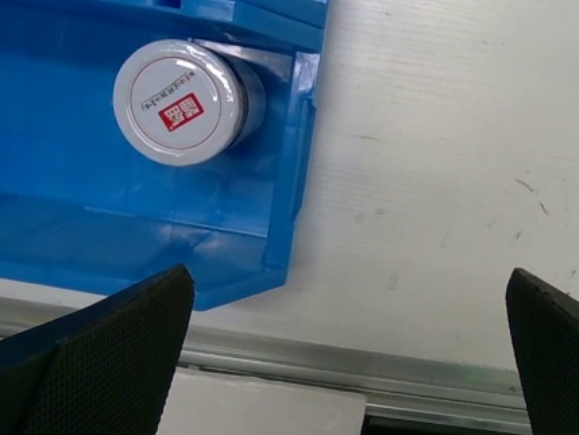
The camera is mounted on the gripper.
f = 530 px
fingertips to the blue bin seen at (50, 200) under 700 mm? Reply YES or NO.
YES
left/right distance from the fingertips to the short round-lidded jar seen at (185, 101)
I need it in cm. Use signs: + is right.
-8.5
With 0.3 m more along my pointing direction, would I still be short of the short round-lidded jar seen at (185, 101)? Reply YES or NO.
NO
